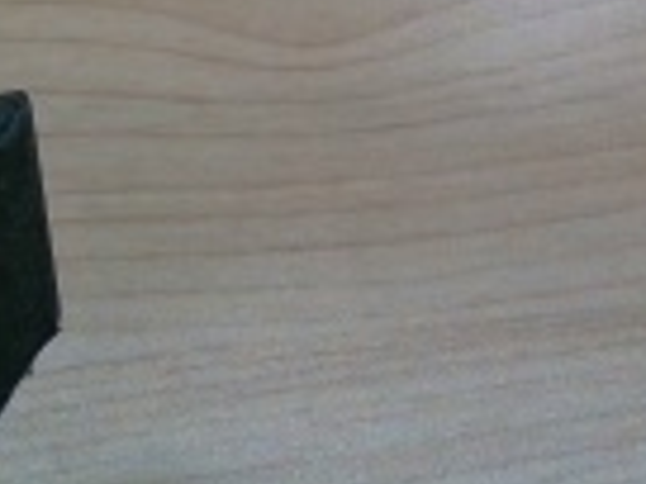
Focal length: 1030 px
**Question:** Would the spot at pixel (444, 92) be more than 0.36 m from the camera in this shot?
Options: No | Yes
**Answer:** No

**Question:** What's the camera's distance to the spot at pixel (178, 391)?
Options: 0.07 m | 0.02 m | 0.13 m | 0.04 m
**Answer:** 0.13 m

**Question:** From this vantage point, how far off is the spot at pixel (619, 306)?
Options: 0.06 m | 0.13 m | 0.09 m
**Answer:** 0.13 m

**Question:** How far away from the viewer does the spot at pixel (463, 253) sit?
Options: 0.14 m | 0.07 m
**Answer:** 0.14 m

